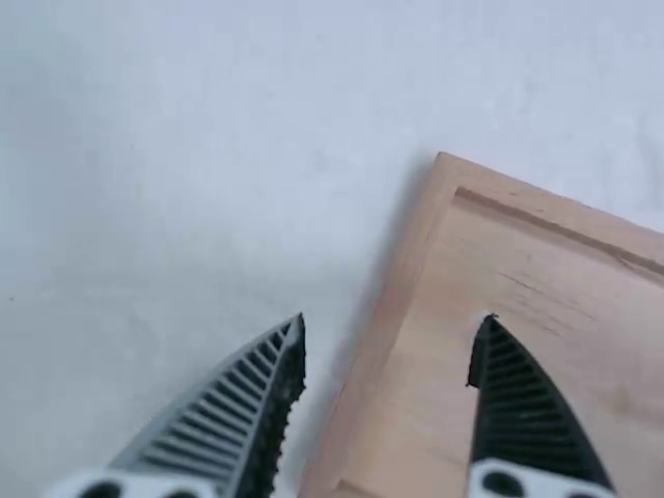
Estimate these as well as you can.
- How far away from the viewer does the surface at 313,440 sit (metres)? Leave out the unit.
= 0.148
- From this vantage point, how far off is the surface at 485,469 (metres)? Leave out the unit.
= 0.078
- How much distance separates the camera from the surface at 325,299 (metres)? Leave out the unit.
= 0.154
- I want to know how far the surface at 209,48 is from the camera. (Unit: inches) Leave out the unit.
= 6.6
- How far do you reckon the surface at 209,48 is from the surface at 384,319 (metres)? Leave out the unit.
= 0.113
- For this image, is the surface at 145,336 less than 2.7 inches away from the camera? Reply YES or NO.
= NO
